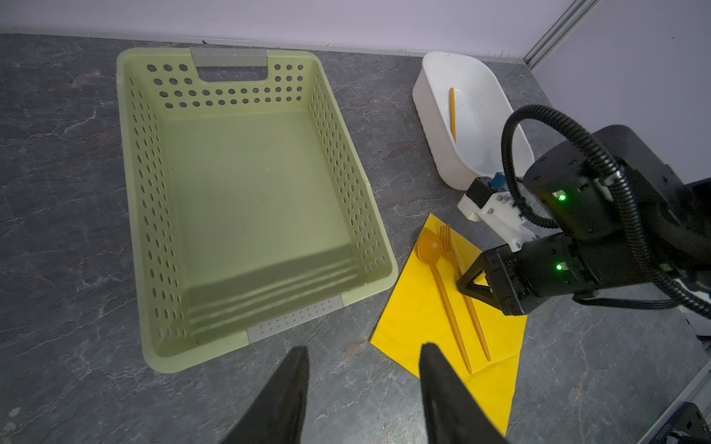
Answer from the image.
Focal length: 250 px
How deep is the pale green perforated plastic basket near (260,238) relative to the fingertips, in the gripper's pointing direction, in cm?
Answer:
20.2 cm
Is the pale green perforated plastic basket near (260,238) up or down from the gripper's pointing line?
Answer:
down
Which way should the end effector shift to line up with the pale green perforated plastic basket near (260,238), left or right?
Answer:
left
